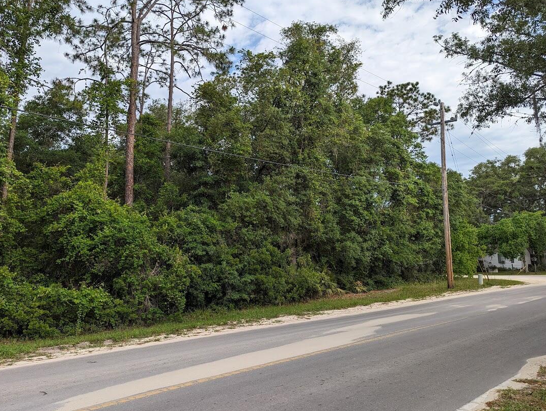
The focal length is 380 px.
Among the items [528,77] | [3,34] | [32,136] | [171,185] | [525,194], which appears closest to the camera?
[528,77]

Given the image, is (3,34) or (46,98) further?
(46,98)

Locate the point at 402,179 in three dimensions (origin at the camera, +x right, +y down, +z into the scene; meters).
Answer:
(8.63, -1.74, 25.83)

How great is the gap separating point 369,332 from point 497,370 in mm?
3473

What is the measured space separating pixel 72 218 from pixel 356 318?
379 inches

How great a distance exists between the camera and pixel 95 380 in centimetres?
571

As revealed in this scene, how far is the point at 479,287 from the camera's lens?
23.9m

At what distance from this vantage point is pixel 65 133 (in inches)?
1092

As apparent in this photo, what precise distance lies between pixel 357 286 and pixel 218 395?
58.2 feet

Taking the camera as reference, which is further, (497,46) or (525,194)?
(525,194)

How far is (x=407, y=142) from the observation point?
27823mm

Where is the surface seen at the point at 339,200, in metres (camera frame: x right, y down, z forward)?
(3.83, -0.27, 22.18)

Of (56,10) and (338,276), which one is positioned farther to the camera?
(338,276)

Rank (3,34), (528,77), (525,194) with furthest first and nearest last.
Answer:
1. (525,194)
2. (3,34)
3. (528,77)

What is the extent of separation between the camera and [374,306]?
15.9 metres

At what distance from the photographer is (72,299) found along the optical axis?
10633 millimetres

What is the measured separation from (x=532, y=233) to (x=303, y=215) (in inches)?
1333

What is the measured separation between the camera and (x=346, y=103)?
902 inches

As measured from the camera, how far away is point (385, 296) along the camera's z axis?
62.9 feet

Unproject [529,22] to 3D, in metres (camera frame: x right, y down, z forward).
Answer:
(4.63, -3.31, 7.05)

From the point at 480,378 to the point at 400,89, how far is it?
3305cm

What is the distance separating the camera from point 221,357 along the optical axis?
7.12 metres

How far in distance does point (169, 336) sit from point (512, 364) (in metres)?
7.61
